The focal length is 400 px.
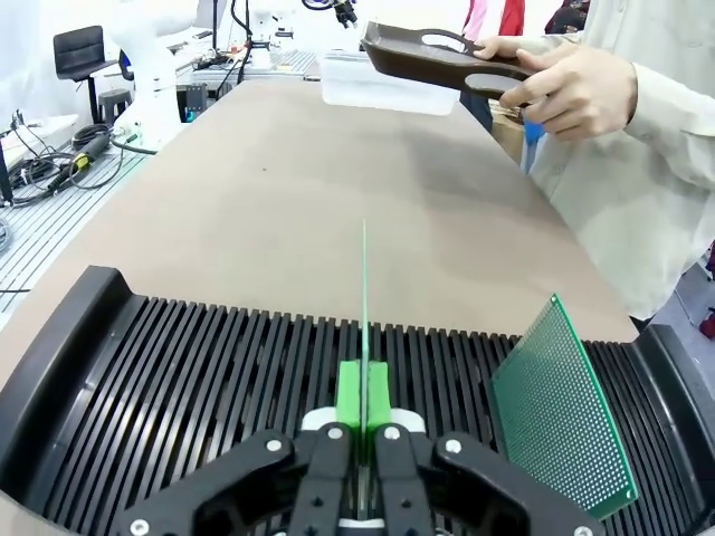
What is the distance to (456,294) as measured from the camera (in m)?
0.346

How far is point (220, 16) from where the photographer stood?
227.0 cm

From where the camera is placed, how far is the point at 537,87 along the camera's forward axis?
0.291 m

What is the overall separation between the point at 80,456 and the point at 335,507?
0.182m

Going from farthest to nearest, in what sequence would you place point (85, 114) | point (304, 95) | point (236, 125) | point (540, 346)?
point (85, 114) > point (304, 95) > point (236, 125) > point (540, 346)

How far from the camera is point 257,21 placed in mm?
1653

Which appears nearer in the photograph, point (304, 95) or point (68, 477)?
point (68, 477)

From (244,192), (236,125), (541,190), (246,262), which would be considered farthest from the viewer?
(236,125)

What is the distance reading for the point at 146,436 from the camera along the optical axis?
0.188 meters

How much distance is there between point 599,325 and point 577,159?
0.945ft

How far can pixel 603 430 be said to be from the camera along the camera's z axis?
13.8cm

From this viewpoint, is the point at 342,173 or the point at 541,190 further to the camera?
the point at 541,190

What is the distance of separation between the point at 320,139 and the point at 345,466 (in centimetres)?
60.0

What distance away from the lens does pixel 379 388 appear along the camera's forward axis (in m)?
0.130

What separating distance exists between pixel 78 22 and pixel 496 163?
3.218 metres

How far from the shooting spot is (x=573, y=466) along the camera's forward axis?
14.8 cm

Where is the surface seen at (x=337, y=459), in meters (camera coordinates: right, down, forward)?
(-0.005, 0.046, 0.095)

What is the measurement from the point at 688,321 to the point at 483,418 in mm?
2602

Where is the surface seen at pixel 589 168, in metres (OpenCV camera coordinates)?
(0.325, -0.156, 0.480)

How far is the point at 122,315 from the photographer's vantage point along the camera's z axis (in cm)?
25.3

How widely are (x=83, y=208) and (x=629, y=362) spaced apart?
88.3 centimetres

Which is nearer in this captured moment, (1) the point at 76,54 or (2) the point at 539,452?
(2) the point at 539,452

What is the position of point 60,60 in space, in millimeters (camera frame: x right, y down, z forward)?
(-2028, -1493, 1871)
